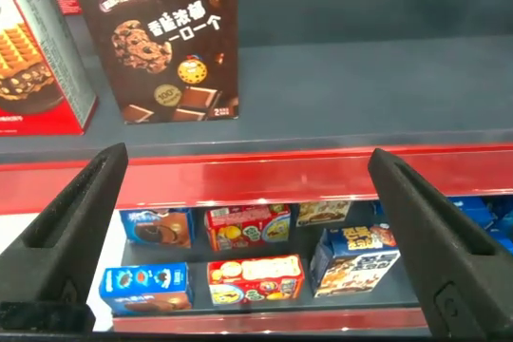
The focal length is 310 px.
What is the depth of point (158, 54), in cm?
19.1
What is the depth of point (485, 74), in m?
0.259
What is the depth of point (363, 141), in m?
0.221
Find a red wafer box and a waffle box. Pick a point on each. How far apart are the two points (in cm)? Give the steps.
Red wafer box: at (247, 280), depth ~ 44.9 cm
Waffle box: at (5, 79), depth ~ 19.3 cm
Gap in the image plane ~ 27.4 cm
Depth gap = 44.9 - 19.3 = 25.6 cm
Distance = sqrt(gap in the image plane**2 + depth gap**2) = sqrt(27.4**2 + 25.6**2) = 37.5 cm
